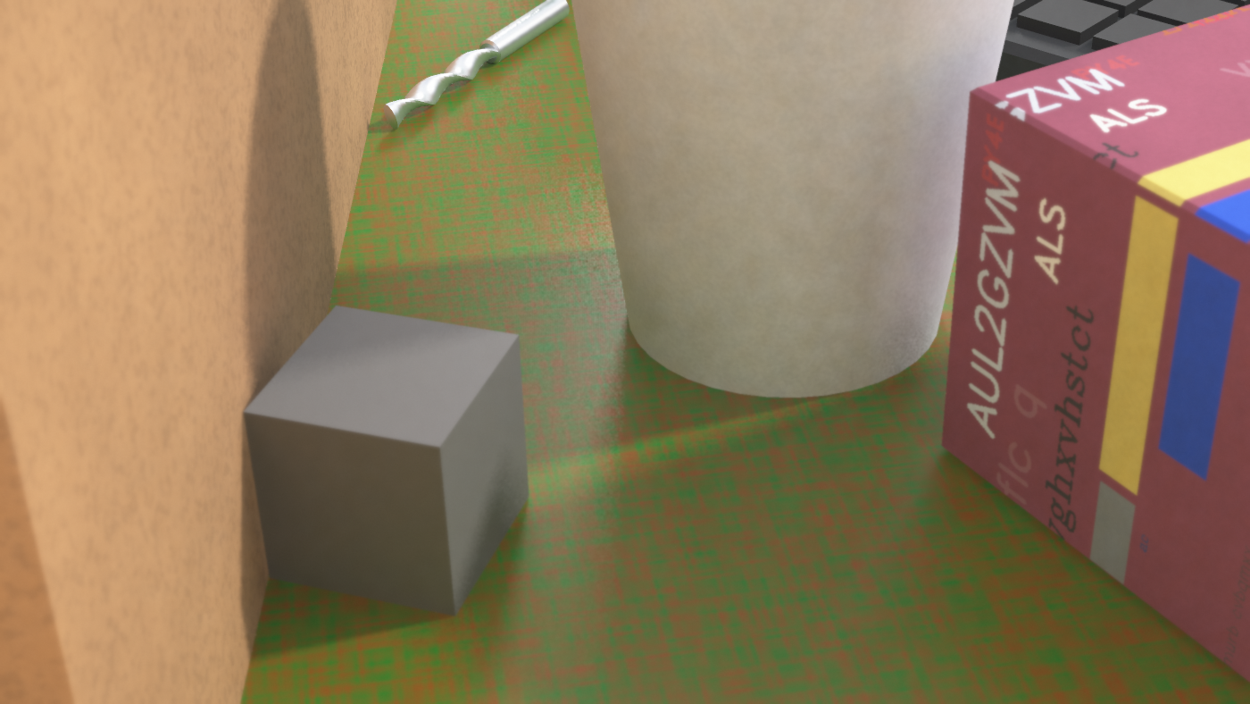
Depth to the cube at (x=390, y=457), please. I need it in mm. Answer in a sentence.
It's about 273 millimetres away.
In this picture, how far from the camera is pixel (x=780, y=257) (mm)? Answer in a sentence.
It's about 313 millimetres away.
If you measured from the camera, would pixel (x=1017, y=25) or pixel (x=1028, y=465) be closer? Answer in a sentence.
I'd say pixel (x=1028, y=465).
